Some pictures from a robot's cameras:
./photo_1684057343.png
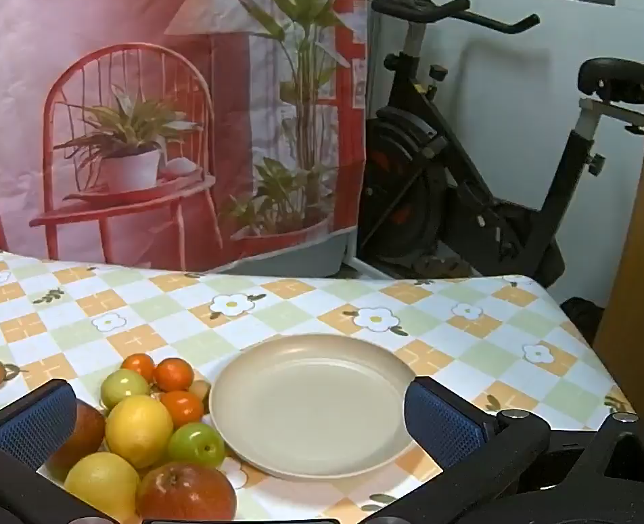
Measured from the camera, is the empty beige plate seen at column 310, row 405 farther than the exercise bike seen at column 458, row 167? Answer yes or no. no
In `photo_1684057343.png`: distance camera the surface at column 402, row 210 1567 millimetres
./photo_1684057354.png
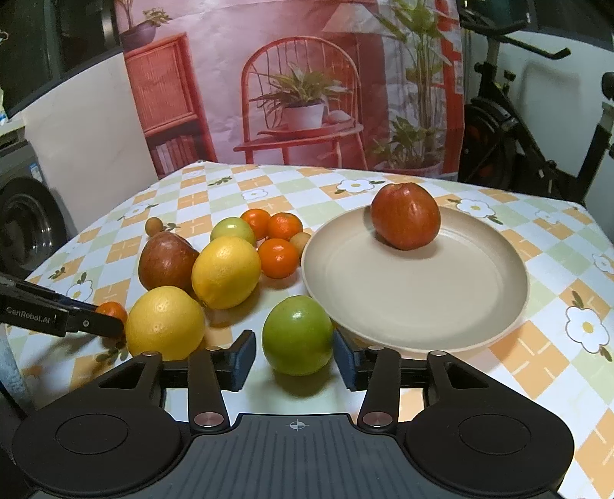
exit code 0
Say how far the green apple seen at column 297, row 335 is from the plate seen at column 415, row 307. 114 millimetres
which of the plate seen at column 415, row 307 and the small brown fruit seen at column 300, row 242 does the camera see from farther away the small brown fruit
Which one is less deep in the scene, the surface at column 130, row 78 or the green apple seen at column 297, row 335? the green apple seen at column 297, row 335
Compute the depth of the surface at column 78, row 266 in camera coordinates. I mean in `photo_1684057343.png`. 703 millimetres
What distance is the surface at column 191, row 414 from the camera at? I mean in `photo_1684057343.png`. 417 millimetres
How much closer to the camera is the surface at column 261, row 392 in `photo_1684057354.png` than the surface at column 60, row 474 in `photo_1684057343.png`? 174 millimetres
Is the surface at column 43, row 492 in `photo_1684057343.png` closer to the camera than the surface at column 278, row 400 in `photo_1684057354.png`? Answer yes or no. yes
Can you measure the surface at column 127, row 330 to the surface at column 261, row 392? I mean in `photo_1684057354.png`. 105 millimetres
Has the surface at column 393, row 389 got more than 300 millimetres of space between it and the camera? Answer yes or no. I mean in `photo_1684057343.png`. yes
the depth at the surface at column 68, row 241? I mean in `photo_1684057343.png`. 1023 millimetres
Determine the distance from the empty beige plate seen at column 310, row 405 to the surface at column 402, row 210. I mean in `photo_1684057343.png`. 1174 millimetres
